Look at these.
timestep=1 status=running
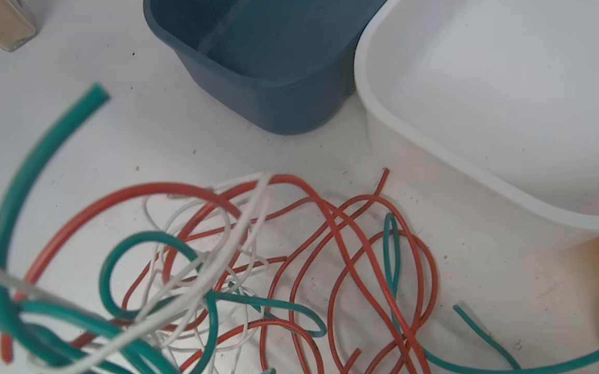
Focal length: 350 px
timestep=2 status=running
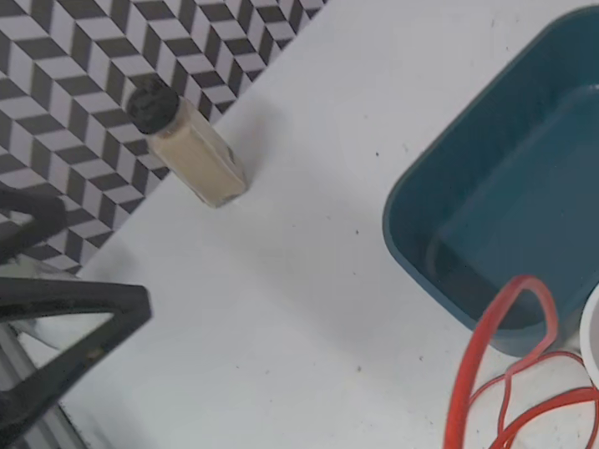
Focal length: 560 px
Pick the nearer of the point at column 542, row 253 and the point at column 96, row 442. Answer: The point at column 542, row 253.
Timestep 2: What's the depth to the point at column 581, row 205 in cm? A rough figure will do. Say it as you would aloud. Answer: Forty-three centimetres.
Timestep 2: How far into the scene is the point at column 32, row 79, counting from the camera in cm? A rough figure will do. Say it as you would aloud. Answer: Sixty-two centimetres.
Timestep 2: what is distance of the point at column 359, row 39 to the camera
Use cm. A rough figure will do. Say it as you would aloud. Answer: Sixty-eight centimetres.
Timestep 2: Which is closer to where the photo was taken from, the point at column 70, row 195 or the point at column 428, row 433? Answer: The point at column 428, row 433.
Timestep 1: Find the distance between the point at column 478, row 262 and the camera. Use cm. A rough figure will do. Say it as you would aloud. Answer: Twenty-one centimetres.
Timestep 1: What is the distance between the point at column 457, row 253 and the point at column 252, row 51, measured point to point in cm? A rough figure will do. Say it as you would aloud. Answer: Twenty-three centimetres.
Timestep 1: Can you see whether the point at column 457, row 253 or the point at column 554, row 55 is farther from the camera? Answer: The point at column 554, row 55.
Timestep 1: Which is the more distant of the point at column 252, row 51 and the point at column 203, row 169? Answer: The point at column 252, row 51.
